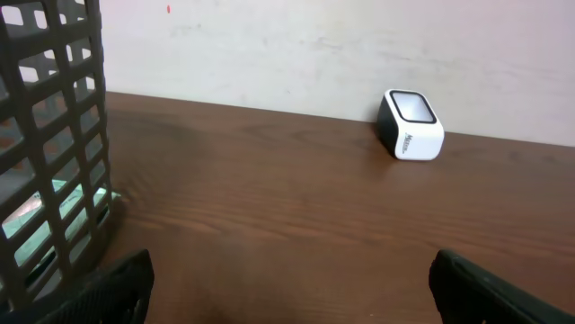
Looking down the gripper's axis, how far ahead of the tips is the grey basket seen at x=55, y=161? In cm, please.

8.3

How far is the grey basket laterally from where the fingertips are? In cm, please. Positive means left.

13.8

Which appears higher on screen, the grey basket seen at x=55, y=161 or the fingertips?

the grey basket seen at x=55, y=161

